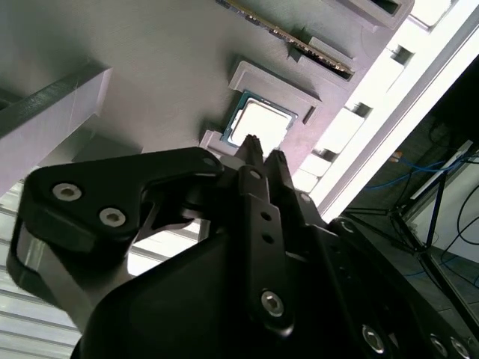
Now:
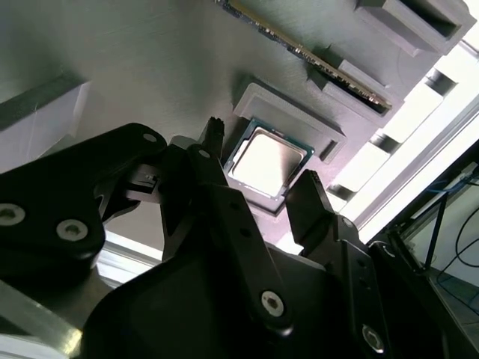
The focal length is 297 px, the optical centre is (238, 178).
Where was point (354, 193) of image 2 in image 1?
[337, 154]
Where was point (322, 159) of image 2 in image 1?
[305, 123]
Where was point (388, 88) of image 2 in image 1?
[355, 60]
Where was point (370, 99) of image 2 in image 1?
[337, 68]
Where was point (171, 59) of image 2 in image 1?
[176, 45]
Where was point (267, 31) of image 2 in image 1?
[250, 17]
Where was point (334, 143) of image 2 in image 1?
[314, 108]
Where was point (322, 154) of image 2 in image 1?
[305, 118]
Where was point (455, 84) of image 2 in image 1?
[412, 54]
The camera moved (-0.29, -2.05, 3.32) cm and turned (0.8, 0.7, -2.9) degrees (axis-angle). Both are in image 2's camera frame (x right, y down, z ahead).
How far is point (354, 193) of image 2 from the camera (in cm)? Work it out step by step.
Same point in image 1: (337, 154)
Lens distortion: small
With the camera's turn undone = (337, 154) rotated by (-0.8, -0.7, 2.9) degrees = (334, 163)
Parallax in y = 163 - 193 = -30 px
Pixels from centre = 163 - 178 = -15 px
Depth = (focal length * move down - pixels from centre * move ahead) / parallax = (297 * (-2.05) - (-15) * 3.32) / (-30) = (-608.85 - (-49.8)) / (-30) = -559.05 / (-30) = 18.6 cm
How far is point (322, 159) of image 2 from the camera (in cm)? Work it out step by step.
Same point in image 1: (305, 123)
Lens distortion: small
With the camera's turn undone = (305, 123) rotated by (-0.8, -0.7, 2.9) degrees = (304, 131)
Parallax in y = 131 - 159 = -28 px
Pixels from centre = 131 - 178 = -47 px
Depth = (focal length * move down - pixels from centre * move ahead) / parallax = (297 * (-2.05) - (-47) * 3.32) / (-28) = (-608.85 - (-156.04)) / (-28) = -452.81 / (-28) = 16.2 cm
